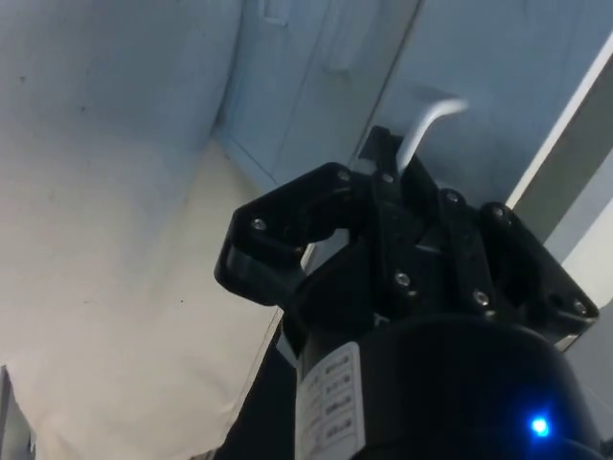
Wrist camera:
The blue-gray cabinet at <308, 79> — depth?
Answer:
approximately 46.4 cm
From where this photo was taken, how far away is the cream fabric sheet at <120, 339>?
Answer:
approximately 70.7 cm
